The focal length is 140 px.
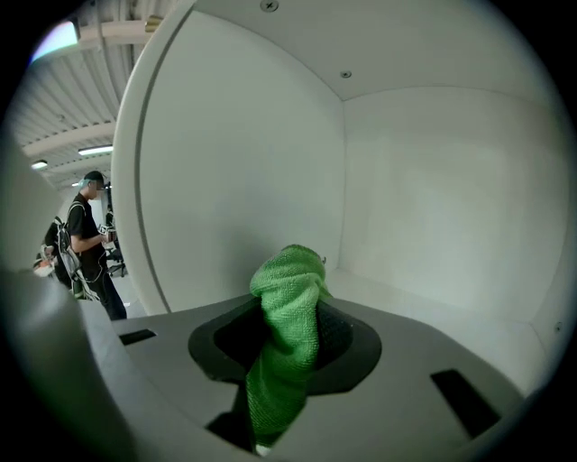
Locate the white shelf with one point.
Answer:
(433, 308)

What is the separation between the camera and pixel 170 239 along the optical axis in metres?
0.070

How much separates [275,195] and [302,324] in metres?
0.106

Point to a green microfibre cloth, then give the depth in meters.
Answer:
(290, 288), 0.080 meters

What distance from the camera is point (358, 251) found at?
216 mm

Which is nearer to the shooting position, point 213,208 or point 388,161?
point 213,208

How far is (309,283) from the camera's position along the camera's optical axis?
0.085m

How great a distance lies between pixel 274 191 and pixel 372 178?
158 mm

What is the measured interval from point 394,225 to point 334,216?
0.304 feet

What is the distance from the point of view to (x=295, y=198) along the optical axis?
14.4 cm

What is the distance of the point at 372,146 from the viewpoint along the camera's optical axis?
16.7cm

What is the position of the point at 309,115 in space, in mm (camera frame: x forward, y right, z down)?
(138, 27, -141)

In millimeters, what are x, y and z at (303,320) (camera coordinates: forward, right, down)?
(76, 10, 58)

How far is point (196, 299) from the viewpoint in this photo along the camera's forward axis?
3.34 inches

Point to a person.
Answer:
(91, 237)

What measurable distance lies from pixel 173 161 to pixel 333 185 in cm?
19.3

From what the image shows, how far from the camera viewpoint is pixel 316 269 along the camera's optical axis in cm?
9.4

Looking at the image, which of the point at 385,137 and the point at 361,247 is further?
the point at 361,247

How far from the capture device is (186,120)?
61 millimetres
